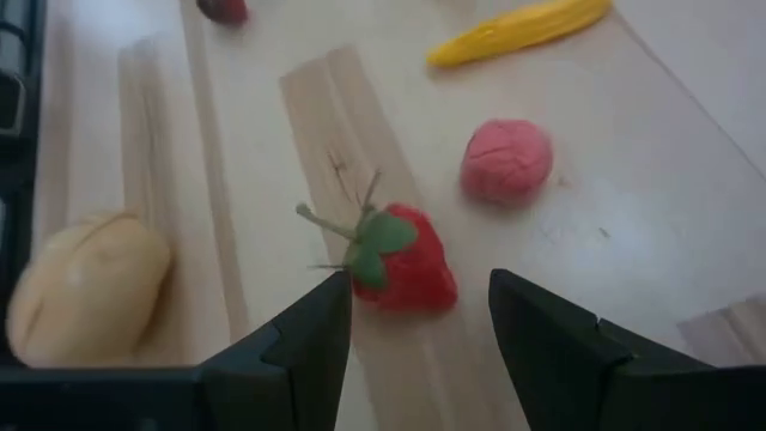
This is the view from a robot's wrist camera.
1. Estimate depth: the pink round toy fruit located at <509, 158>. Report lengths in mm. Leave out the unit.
115
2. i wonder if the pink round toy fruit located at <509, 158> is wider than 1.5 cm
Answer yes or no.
Yes
